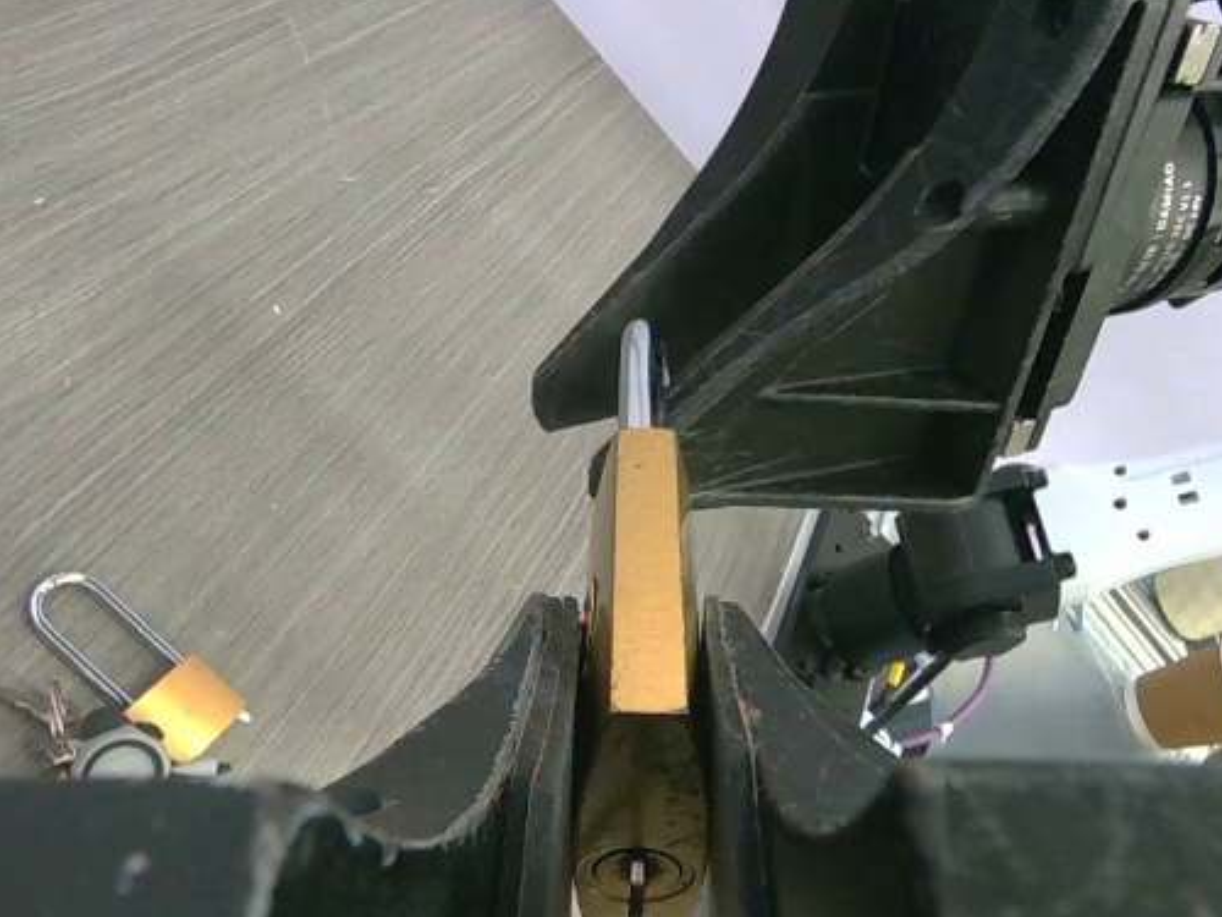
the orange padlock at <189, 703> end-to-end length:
0.075 m
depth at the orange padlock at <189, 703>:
0.306 m
